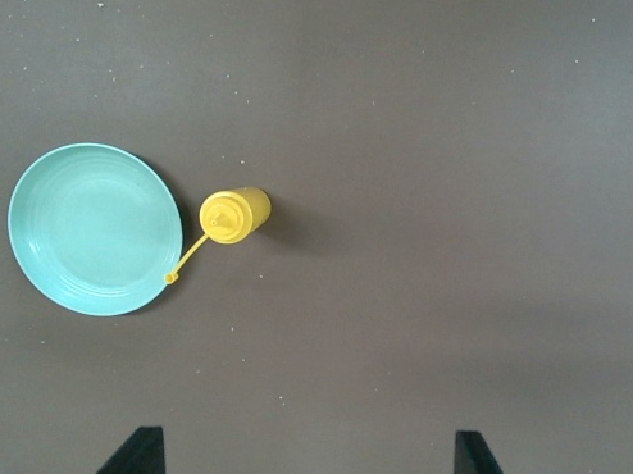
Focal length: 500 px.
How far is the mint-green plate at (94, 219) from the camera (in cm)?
54.8
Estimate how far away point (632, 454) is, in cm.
64.4
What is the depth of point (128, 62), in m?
0.551
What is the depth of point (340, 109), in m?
0.563
